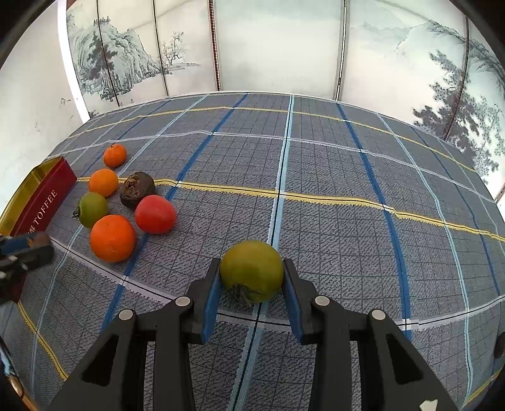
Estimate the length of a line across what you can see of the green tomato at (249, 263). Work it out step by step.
Actual span ≈ 3.8 cm
Endpoints: (241, 240), (262, 302)
Span in the image = √((262 − 241)² + (302 − 240)²) = 65 px
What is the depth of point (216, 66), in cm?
62.5
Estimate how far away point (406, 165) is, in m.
0.205
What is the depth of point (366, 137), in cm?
25.0
